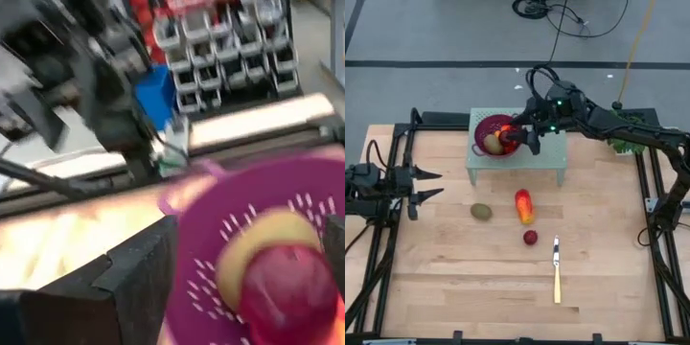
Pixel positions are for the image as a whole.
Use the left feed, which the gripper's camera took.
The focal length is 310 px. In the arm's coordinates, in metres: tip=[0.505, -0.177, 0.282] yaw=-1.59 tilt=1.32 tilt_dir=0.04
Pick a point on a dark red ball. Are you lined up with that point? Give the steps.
Dark red ball: pixel (287, 281)
Where the gripper would land if it went straight down: (263, 288)
Offset right in the image ≈ 0.011 m
Offset up in the image ≈ 0.000 m
Image right, in the arm's axes = (cos(yaw), sin(yaw)) = (cos(-1.59), sin(-1.59)) = (-0.019, -1.000)
Image up, in the arm's axes = (-sin(yaw), cos(yaw)) = (1.000, -0.019)
Move = offset right × image right + offset up × image up = 0.011 × (-0.019, -1.000) + 0.000 × (1.000, -0.019) = (0.000, -0.011) m
Goal = tip + move = (0.505, -0.177) + (0.000, -0.011) = (0.505, -0.188) m
Distance to move = √(0.000² + (-0.011)²) = 0.011 m
Lined up (within 0.02 m)? 0.011 < 0.02, so yes
